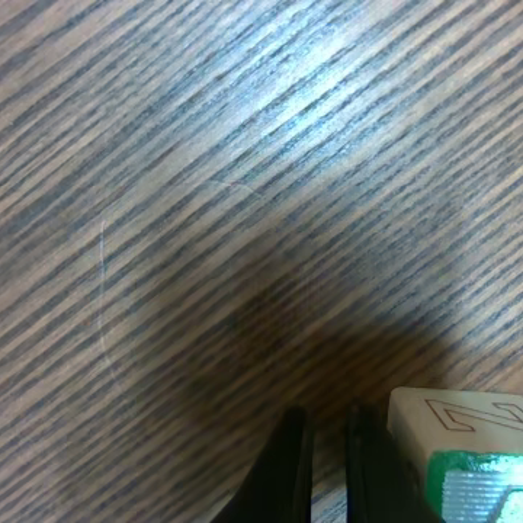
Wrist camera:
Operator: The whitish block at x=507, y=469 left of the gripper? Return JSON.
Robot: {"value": false}
